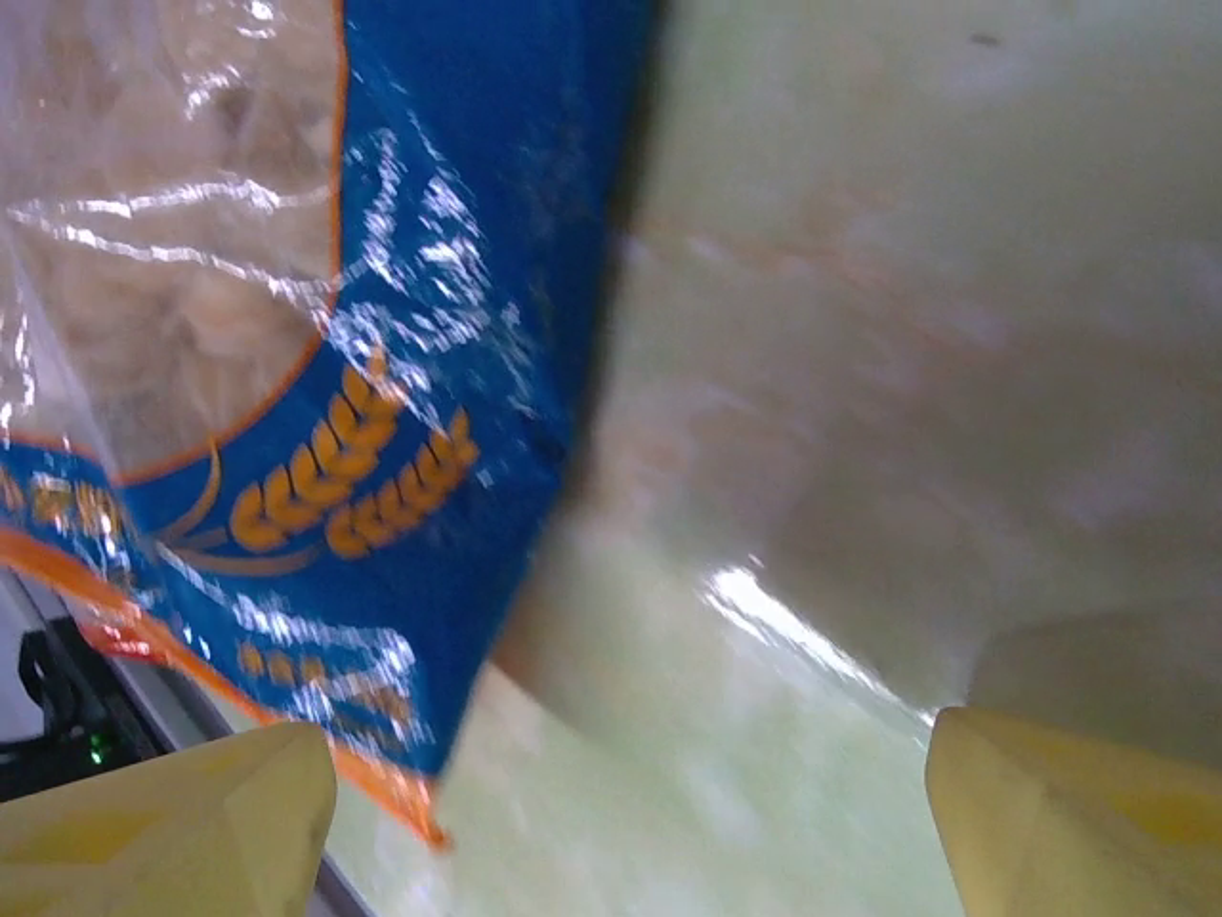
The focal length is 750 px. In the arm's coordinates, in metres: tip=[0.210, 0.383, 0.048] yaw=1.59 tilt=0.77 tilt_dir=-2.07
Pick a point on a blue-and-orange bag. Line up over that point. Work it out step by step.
Blue-and-orange bag: at (382, 344)
Spot straight below the gripper: (763, 674)
Gap right in the image ≈ -0.048 m
Gap up in the image ≈ 0.054 m
Image right, in the arm's axes = (cos(yaw), sin(yaw)) = (cos(1.59), sin(1.59)) = (-0.019, 1.000)
Image up, in the arm's axes = (-sin(yaw), cos(yaw)) = (-1.000, -0.019)
Move = gap right * image right + gap up * image up = -0.048 * (-0.019, 1.000) + 0.054 * (-1.000, -0.019) = (-0.053, -0.049) m
Target = tip + move = (0.210, 0.383) + (-0.053, -0.049) = (0.157, 0.334) m
Distance to move = sqrt((-0.053)^2 + (-0.049)^2) = 0.072 m
Lined up already (within 0.02 m)? 0.072 >= 0.02, so no
